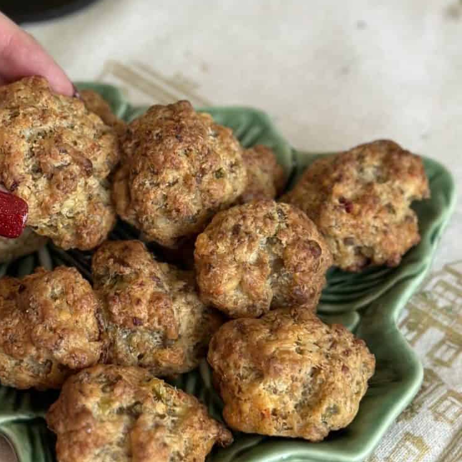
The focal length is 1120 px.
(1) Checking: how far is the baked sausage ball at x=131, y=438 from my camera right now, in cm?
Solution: The depth is 28.9 centimeters.
